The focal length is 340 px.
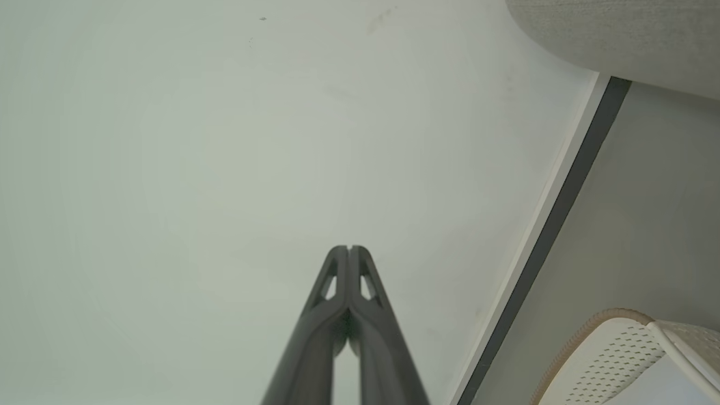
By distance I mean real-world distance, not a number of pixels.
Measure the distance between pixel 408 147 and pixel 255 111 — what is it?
255mm

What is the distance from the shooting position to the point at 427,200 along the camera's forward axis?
63.2cm

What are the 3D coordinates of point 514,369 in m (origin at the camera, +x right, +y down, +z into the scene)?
(0.369, 0.399, 0.763)

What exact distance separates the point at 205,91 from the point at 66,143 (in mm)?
253

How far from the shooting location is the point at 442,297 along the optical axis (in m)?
0.75

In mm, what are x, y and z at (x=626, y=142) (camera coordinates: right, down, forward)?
(441, -100, 559)

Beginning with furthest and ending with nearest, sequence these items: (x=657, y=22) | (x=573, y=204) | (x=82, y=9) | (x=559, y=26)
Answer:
(x=573, y=204), (x=82, y=9), (x=559, y=26), (x=657, y=22)

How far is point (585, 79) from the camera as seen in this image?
55.6cm

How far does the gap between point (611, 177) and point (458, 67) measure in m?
0.33

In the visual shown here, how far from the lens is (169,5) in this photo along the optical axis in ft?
1.53

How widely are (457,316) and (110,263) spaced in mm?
758

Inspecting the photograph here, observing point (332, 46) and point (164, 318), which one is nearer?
point (332, 46)

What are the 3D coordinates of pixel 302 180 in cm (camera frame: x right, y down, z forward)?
(-10.1, -3.8, 59.4)

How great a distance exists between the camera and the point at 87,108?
513 millimetres

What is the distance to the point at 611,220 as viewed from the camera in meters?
0.57

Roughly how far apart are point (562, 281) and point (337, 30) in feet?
2.03

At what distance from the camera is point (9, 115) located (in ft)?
1.66

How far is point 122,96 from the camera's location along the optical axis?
51.2 centimetres

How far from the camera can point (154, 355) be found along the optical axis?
0.76 m

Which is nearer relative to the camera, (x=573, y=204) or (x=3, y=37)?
(x=3, y=37)

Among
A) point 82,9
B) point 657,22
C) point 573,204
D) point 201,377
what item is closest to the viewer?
point 657,22

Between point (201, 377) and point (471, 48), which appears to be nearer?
point (471, 48)

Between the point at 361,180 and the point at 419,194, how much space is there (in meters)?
0.11
